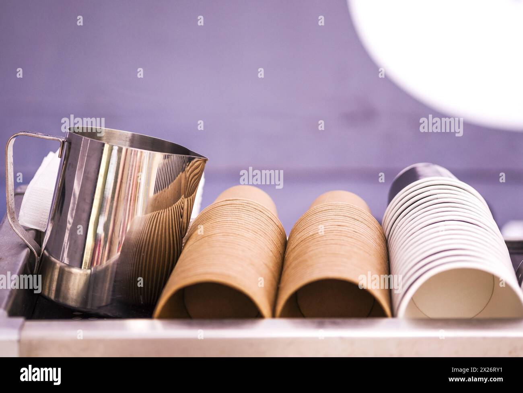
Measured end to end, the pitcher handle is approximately 4 in.
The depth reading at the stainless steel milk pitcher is 18 in.
